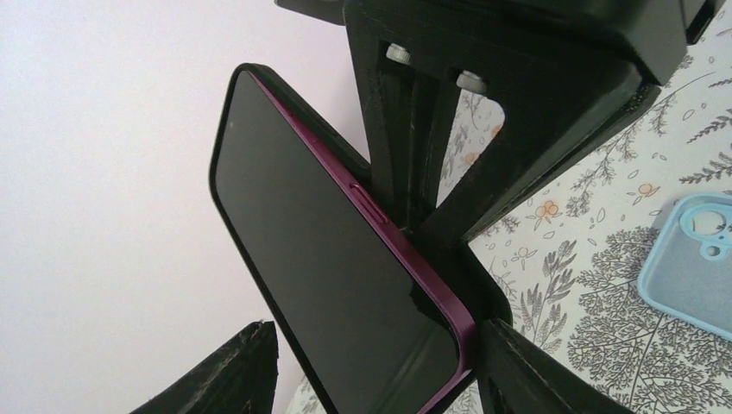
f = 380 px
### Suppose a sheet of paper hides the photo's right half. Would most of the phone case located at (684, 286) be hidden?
Yes.

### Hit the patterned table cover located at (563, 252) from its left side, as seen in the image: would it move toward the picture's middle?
No.

